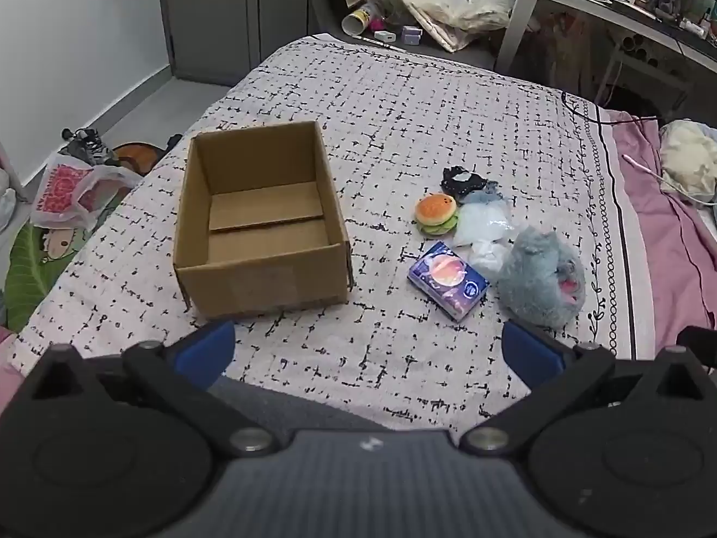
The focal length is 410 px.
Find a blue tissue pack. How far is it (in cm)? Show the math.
Location: (439, 272)
Opposite edges: (421, 256), (475, 304)
Apparent span = √((475 − 421)² + (304 − 256)²) = 72 px
True span ≈ 7.5 cm
Distance from the camera = focal length × true span / apparent span = 410 × 7.5 / 72 = 42.7 cm
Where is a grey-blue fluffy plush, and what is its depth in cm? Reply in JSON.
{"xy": [542, 282], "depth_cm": 36.2}
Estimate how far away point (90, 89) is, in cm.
122.9
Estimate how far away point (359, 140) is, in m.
0.609
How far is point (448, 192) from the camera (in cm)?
53.0
